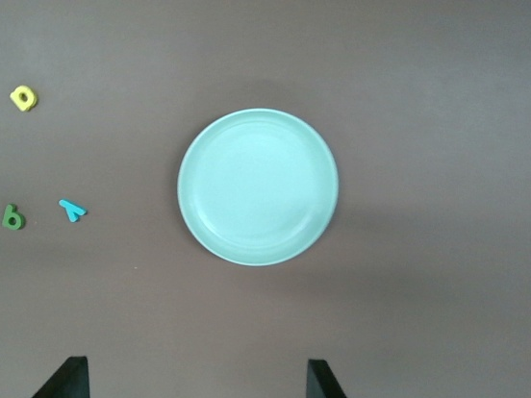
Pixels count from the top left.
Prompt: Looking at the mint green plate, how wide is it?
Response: about 19.9 centimeters

